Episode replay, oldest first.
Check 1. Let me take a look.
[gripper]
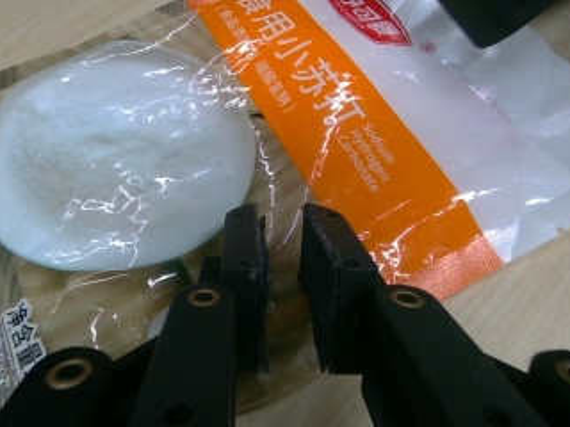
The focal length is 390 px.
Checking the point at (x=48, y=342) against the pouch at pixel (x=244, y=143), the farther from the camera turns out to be the pouch at pixel (x=244, y=143).
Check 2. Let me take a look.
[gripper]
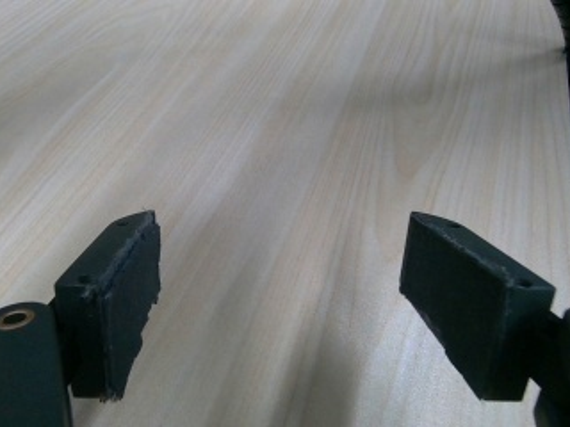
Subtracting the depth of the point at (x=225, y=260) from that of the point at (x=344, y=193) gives 2.3 cm.
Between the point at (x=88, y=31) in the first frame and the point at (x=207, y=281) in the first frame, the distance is 15.5 cm.
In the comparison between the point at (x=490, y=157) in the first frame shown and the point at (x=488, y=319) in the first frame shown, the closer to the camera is the point at (x=488, y=319) in the first frame shown.
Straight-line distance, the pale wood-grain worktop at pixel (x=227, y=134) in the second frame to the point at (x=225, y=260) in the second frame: 6.7 cm.
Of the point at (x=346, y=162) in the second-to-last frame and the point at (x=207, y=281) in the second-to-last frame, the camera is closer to the point at (x=207, y=281) in the second-to-last frame.
